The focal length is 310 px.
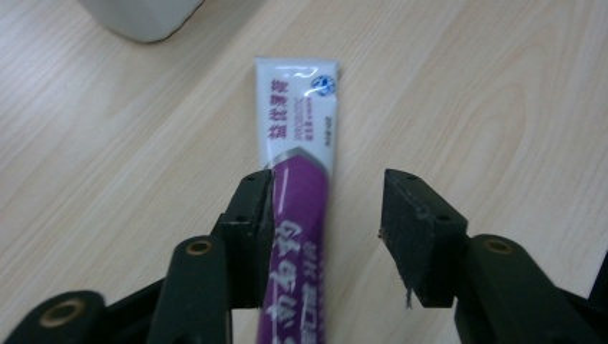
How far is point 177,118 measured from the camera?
175 millimetres

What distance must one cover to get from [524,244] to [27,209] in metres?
0.24

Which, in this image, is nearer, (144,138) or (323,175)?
(323,175)

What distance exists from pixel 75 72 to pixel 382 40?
190mm

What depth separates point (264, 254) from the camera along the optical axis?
83 millimetres

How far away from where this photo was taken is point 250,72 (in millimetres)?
182

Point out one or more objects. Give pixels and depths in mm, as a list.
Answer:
- tube (298, 129): 156 mm

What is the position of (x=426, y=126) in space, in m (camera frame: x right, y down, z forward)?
(0.063, -0.024, 0.161)

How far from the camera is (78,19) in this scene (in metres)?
0.21

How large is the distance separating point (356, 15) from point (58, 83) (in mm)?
189

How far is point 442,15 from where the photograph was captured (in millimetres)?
185

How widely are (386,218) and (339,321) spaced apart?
0.194 ft

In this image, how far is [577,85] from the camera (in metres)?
0.16

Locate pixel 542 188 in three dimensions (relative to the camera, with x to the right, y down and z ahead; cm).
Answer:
(11.2, 0.8, 14.5)

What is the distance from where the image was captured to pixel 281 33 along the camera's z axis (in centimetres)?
19.0

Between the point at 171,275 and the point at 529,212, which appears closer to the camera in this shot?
the point at 171,275

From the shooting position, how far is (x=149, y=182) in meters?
0.16

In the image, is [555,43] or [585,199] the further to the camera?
[555,43]
